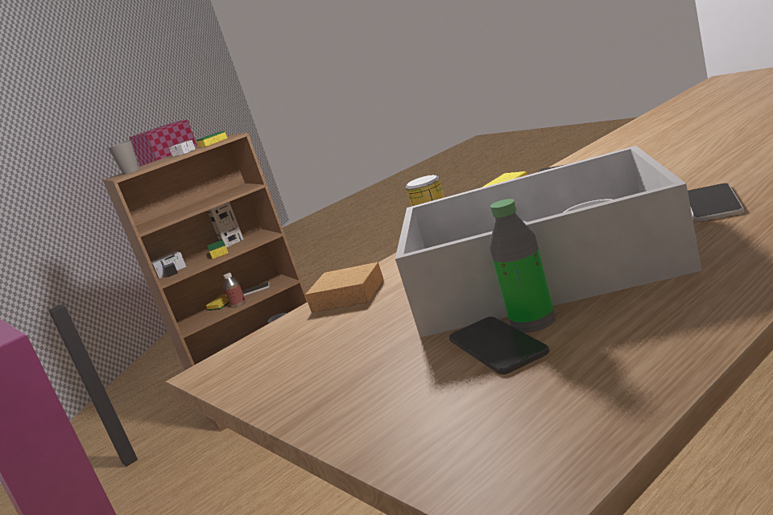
Is the separation between the box seen at x=345, y=287 and the camera under 3000 millimeters?

Yes

Is the separation between the bottle seen at x=519, y=270 and the camera under 2000 millimeters?

Yes

Is the separation between the spot at x=386, y=224 and the camera under 2000 millimeters?

No

Is the separation between the spot at x=610, y=212 and the camera under 2000 millimeters?

Yes

Is the separation between the phone seen at x=498, y=345 and the camera under 370 millimeters?

No

Is the separation between the spot at x=40, y=293 and the camera under 1900 millimeters?

No

how much further back is the spot at x=738, y=48 compared to the spot at x=709, y=246
[millimetres] Leave out the unit.

1021

Is it the case that the spot at x=533, y=280 lies farther from the camera than the spot at x=148, y=491?

No

